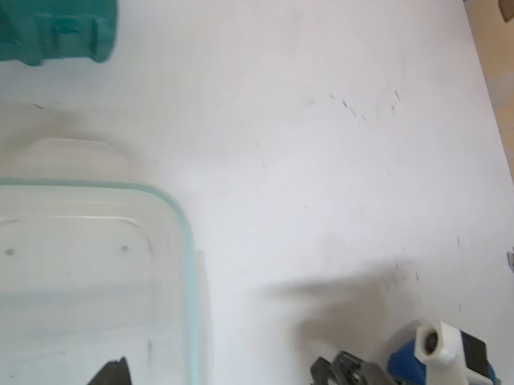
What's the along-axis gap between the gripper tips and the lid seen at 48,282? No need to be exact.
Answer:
Approx. 5 inches.
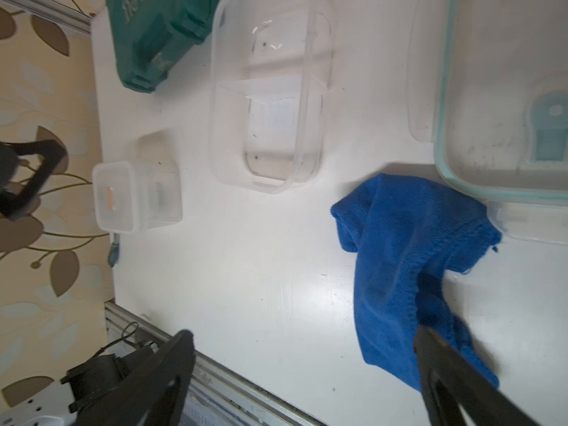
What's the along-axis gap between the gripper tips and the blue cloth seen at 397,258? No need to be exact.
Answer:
Approx. 4 inches.
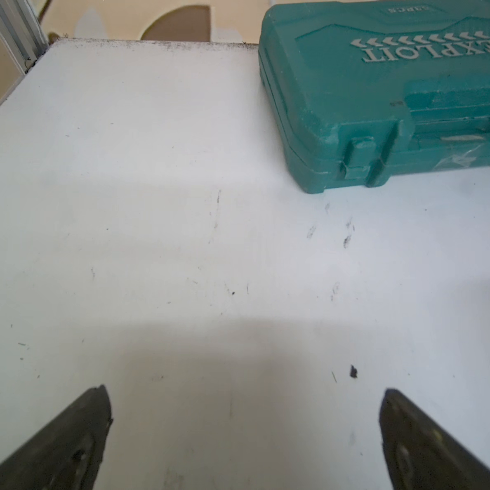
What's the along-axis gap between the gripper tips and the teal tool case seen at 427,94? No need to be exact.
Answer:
Approx. 6 inches.
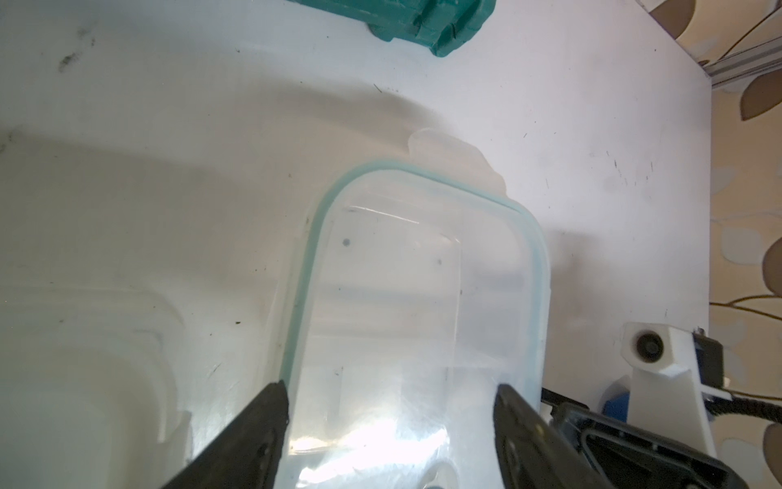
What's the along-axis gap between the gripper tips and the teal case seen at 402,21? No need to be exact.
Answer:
Approx. 5 inches.
